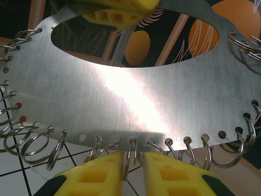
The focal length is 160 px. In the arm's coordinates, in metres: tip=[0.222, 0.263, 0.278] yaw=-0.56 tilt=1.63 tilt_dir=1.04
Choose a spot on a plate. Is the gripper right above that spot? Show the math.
Plate: pixel (134, 98)
Spot straight below the gripper: (133, 159)
Gap right in the picture ≈ -0.011 m
Gap up in the picture ≈ 0.020 m
Picture right, in the arm's axes = (cos(yaw), sin(yaw)) = (cos(-0.56), sin(-0.56)) = (0.847, -0.531)
Picture up, in the arm's axes = (-sin(yaw), cos(yaw)) = (0.531, 0.847)
Move = gap right · picture right + gap up · picture up = -0.011 · (0.847, -0.531) + 0.020 · (0.531, 0.847) = (0.001, 0.023) m
Target = tip + move = (0.222, 0.263) + (0.001, 0.023) = (0.223, 0.286) m
Length of the move = √(0.001² + 0.023²) = 0.023 m
Lined up (within 0.02 m)? 0.023 ≥ 0.02, so no
